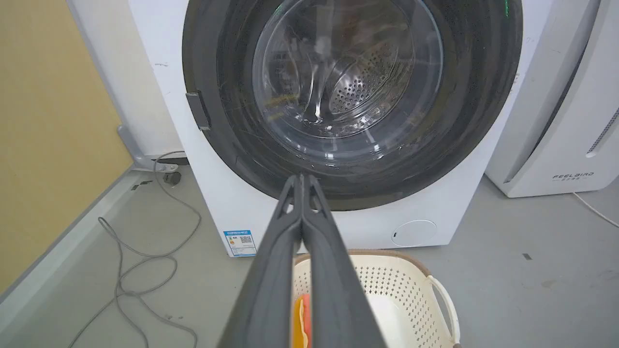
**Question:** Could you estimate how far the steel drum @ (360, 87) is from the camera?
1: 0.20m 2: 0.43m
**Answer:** 2

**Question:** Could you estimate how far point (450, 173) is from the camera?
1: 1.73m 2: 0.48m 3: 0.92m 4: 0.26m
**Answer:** 2

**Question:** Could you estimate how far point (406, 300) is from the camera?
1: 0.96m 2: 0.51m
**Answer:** 2

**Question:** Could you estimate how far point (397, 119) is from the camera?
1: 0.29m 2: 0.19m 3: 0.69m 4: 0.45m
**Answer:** 4

